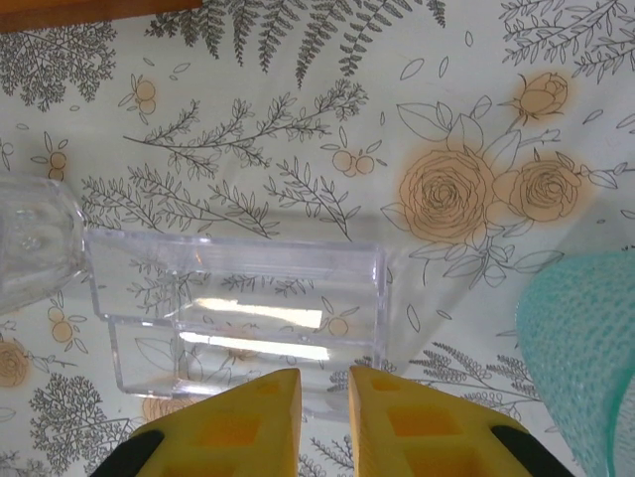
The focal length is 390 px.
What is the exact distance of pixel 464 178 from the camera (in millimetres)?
170

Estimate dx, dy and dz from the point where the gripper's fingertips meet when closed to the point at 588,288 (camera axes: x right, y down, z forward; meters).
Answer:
(0.073, -0.022, 0.013)

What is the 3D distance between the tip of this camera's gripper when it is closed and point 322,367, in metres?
0.096

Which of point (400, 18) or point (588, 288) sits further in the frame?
point (400, 18)

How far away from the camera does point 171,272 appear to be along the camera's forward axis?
196 mm

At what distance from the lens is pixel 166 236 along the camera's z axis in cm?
19.4

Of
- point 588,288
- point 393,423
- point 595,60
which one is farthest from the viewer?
point 595,60

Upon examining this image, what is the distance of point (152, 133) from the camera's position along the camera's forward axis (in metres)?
0.193

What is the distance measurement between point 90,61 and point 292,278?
0.495ft

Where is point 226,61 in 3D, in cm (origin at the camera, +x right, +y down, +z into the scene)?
(-4.5, -8.4, 18.4)

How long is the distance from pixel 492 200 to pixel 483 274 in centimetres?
3.3

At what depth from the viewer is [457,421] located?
0.212 feet

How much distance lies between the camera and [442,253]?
17.4cm

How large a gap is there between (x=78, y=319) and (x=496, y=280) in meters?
0.213

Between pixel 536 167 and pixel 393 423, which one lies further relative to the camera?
pixel 536 167

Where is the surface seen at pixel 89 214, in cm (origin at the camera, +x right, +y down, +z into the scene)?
(-12.1, -1.3, 20.2)

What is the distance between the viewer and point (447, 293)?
17.4cm

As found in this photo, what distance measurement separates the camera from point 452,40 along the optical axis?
0.167m

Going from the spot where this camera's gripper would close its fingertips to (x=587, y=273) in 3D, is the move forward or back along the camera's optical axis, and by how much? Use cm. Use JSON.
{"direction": "forward", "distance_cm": 2.2}

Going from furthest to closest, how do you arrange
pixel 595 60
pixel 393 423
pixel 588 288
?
pixel 595 60 → pixel 588 288 → pixel 393 423

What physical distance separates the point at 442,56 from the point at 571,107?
0.058 m

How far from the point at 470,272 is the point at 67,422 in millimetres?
229

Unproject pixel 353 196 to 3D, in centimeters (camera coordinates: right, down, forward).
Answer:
(1.5, -1.9, 17.8)

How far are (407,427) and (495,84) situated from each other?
5.89 inches

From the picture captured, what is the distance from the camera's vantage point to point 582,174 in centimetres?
16.2

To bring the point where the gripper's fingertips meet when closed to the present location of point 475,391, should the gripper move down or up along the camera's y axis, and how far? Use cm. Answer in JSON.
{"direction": "down", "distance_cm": 3.4}

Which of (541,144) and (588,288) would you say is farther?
(541,144)
